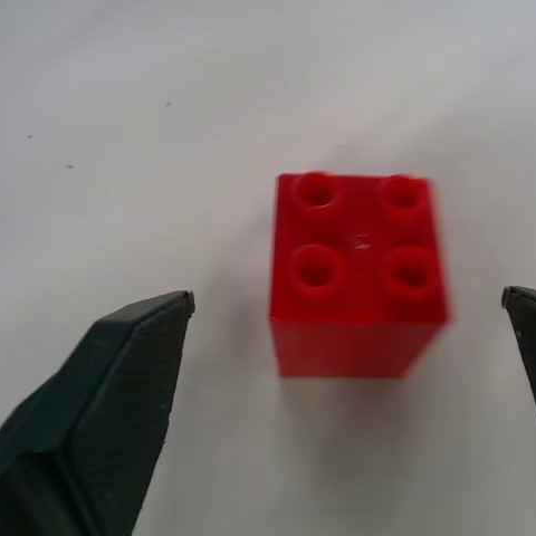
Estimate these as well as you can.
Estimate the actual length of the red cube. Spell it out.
forty-nine millimetres

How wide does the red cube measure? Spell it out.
thirty-three millimetres

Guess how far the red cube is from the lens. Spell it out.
eighty-seven millimetres

